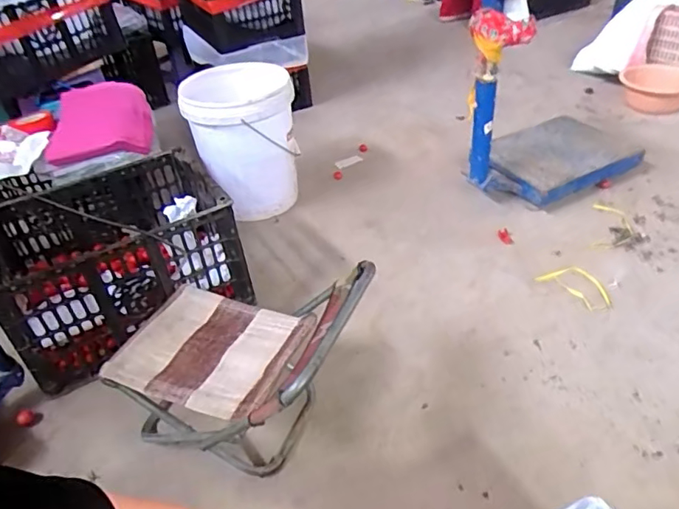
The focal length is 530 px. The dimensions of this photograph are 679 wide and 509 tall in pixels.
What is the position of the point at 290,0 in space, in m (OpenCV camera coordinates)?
(-0.179, -0.927, 1.920)

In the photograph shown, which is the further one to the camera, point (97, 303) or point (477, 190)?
point (477, 190)

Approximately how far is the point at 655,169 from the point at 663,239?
0.347 meters

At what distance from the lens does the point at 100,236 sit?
4.243 feet

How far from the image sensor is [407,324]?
1.150 m

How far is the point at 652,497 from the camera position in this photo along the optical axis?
815 millimetres

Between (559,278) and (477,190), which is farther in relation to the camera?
(477,190)

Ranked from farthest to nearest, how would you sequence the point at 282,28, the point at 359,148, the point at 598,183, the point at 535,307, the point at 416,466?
1. the point at 282,28
2. the point at 359,148
3. the point at 598,183
4. the point at 535,307
5. the point at 416,466

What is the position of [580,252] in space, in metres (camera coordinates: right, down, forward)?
(0.595, -0.005, 1.299)

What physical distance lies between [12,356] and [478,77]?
3.857 ft

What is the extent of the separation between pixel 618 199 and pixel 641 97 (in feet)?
2.164

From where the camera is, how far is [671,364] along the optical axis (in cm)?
101.6

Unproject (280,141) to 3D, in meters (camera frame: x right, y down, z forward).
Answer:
(-0.160, -0.306, 1.420)

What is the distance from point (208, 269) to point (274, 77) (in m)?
0.606

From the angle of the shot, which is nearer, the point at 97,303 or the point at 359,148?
the point at 97,303

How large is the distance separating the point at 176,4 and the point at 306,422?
173.3 centimetres

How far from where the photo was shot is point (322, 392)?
99.1 cm

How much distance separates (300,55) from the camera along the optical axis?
1.954 meters

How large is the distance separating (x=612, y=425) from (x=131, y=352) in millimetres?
850

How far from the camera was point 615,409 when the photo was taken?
3.156 ft

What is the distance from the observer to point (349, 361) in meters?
1.059

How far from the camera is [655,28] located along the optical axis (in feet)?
6.154

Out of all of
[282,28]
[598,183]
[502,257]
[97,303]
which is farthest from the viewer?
[282,28]
